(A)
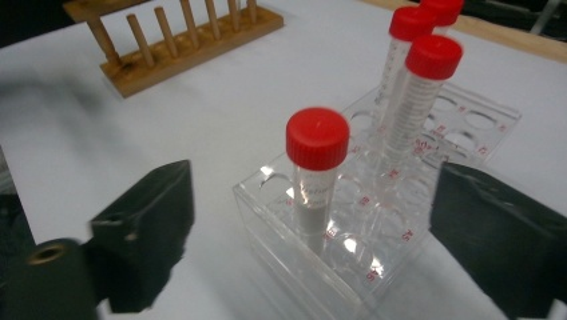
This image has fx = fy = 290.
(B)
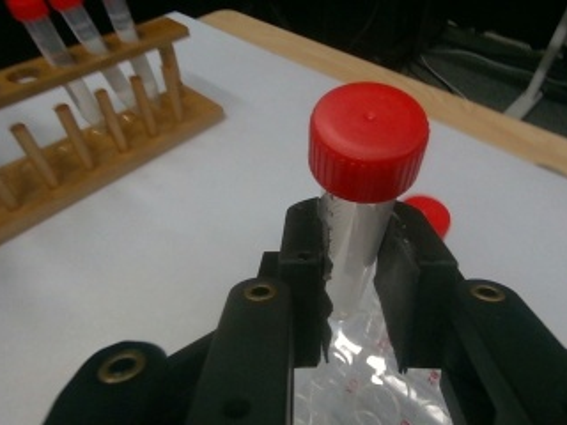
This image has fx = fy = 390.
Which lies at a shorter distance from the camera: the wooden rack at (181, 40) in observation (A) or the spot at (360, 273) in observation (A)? spot at (360, 273) in observation (A)
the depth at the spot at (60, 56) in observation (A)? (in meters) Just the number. 0.401
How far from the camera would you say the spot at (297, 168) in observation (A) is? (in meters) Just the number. 0.100
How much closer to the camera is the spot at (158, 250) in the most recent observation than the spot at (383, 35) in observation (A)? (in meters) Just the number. 0.096
